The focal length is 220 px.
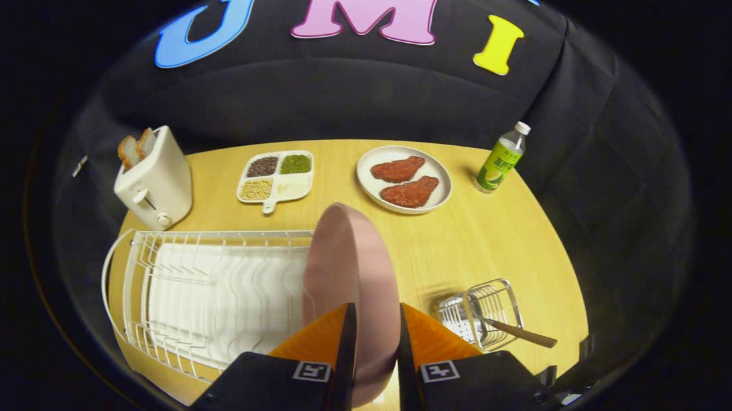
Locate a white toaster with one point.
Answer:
(157, 179)

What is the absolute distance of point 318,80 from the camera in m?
0.450

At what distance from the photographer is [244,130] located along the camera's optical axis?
1.674 feet

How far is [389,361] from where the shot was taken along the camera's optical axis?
7.9cm

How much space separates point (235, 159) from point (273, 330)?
0.449m

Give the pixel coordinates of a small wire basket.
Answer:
(489,310)

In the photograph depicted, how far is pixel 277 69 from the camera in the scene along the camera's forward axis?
1.293 ft

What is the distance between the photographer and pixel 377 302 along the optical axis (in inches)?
3.76

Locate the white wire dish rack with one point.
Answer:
(211, 294)

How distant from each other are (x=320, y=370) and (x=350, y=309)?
0.216 ft

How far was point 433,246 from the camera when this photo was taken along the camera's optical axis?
0.351 metres

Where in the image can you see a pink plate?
(352, 273)

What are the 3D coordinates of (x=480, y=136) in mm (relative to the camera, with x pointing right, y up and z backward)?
(421, 303, -704)

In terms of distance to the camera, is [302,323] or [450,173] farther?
[450,173]

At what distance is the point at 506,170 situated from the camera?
0.404 metres

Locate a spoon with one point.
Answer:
(519, 335)

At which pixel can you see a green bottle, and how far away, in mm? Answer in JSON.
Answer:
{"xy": [501, 159], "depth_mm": 394}

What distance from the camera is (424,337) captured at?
0.287 ft

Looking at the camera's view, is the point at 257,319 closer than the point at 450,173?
Yes

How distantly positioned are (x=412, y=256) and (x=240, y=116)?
56.9cm

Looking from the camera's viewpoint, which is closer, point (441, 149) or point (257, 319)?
point (257, 319)

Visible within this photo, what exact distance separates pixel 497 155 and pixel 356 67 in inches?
15.93

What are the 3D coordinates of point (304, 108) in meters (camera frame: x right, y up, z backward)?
(-0.161, 0.294, -0.507)
